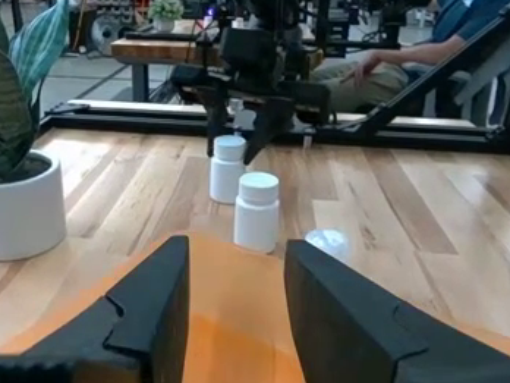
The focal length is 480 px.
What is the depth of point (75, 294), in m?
0.392
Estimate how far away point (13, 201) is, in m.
0.413
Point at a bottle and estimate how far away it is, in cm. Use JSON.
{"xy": [257, 201], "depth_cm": 43.2}
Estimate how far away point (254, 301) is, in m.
0.386
